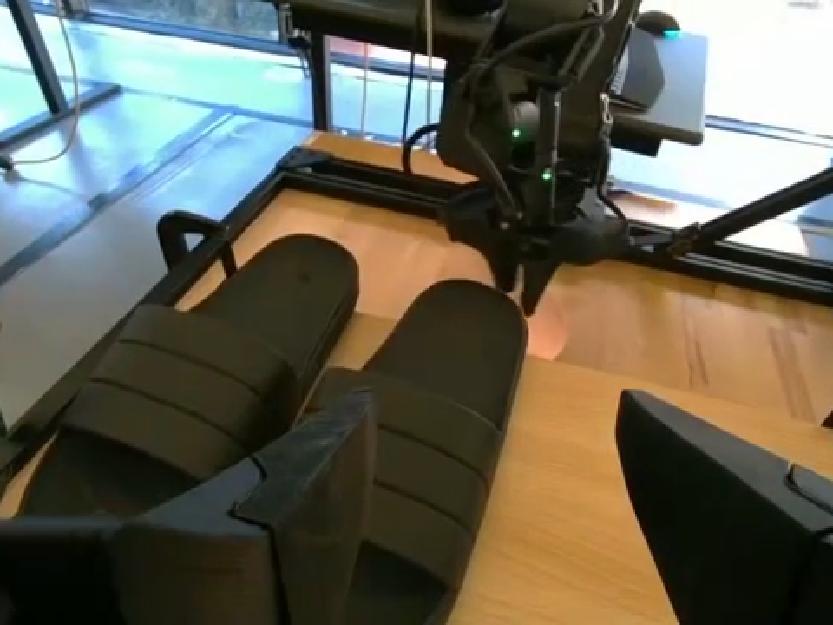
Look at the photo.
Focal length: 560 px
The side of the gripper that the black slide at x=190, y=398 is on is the left.
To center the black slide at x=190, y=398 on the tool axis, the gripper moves 0.118 metres to the left and 0.062 metres down.
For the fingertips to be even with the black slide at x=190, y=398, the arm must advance 0.123 metres.
